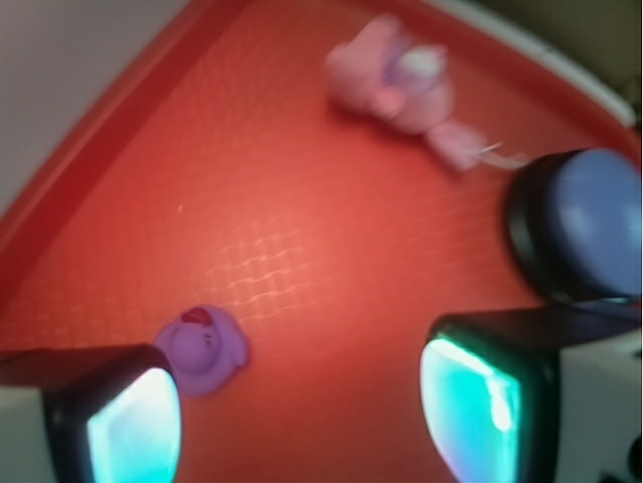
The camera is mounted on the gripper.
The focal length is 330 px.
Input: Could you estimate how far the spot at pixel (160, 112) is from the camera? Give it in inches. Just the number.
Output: 6.6
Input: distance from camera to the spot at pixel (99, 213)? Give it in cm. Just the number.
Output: 15.3
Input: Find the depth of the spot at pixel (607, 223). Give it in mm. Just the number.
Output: 138
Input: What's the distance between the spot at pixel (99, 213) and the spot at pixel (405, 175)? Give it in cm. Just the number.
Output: 15.1
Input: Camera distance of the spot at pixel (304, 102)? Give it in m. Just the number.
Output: 0.175
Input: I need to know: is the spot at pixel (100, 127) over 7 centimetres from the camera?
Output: Yes
